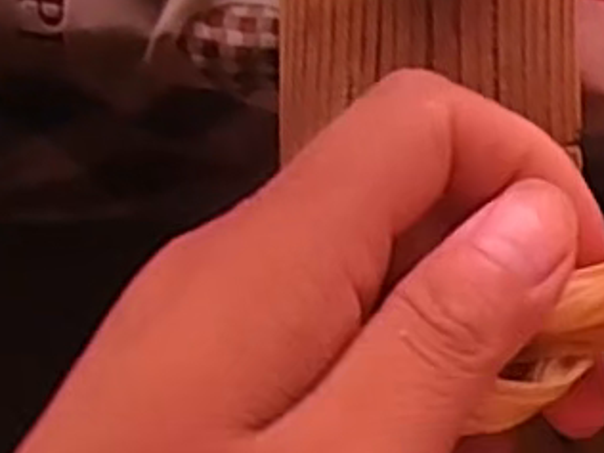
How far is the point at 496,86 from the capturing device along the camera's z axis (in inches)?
12.60

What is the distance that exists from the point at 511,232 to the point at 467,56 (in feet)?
0.517

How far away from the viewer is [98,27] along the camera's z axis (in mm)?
363

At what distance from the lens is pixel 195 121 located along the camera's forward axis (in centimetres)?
46.6

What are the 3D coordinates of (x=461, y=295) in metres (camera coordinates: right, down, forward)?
(0.024, 0.010, 0.165)

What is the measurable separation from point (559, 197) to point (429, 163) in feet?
0.071

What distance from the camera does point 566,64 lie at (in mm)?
321

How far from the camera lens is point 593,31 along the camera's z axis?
13.98 inches

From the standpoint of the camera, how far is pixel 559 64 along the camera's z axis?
0.321m

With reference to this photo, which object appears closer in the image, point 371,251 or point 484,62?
point 371,251

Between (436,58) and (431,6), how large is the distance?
16mm

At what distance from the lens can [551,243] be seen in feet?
0.567

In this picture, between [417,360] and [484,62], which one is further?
[484,62]

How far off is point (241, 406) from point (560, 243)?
0.189 ft

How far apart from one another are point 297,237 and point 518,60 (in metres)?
0.176

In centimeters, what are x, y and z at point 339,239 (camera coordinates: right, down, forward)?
(0.6, 0.2, 16.6)

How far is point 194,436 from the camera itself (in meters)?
0.153

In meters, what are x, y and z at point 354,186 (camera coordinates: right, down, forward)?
(0.008, -0.006, 0.170)

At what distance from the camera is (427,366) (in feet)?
0.525

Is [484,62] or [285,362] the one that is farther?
[484,62]

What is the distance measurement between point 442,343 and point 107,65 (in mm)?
239
